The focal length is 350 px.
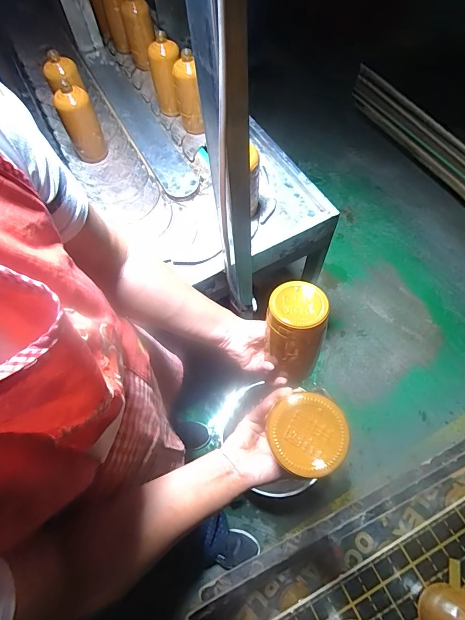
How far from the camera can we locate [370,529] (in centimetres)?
69.9

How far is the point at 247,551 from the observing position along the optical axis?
1.043 metres

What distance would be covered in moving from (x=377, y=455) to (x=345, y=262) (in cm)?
78.3

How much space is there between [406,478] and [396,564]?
0.683 metres

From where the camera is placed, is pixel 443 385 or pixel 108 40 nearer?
pixel 108 40

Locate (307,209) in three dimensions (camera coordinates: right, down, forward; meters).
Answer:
(0.179, -0.239, 0.834)

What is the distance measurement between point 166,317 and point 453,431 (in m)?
1.224

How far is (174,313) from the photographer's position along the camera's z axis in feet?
1.597

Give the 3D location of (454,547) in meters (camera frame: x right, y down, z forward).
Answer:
(0.323, 0.347, 0.512)

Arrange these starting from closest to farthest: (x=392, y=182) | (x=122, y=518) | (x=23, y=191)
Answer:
(x=23, y=191) → (x=122, y=518) → (x=392, y=182)

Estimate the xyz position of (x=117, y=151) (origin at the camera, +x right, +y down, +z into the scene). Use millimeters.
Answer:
(-307, -423, 939)

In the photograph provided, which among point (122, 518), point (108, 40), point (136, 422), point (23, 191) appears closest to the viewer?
point (23, 191)

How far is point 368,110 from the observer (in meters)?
1.761

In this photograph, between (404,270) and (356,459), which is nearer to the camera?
(356,459)

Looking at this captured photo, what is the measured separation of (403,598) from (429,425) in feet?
2.936

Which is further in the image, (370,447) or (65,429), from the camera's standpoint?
(370,447)

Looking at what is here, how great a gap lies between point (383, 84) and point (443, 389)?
139.9cm

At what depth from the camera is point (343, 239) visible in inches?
62.98

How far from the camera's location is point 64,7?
3.364ft

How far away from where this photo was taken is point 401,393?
130.0cm

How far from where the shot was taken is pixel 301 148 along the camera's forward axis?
1842 millimetres

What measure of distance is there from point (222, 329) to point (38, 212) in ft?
1.042

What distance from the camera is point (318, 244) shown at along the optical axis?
0.870 m
